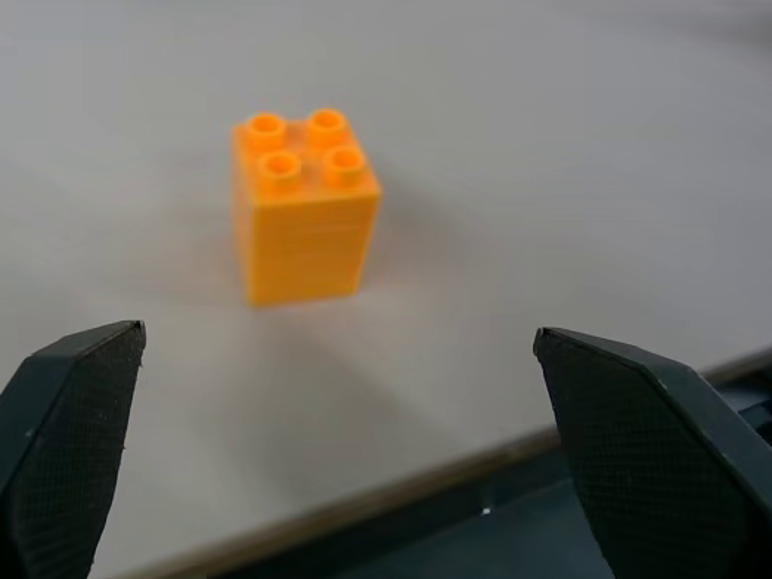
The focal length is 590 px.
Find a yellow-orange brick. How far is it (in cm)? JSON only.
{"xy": [306, 188], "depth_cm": 13.6}
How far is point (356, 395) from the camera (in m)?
0.139
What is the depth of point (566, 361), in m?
0.092
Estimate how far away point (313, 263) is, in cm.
14.9
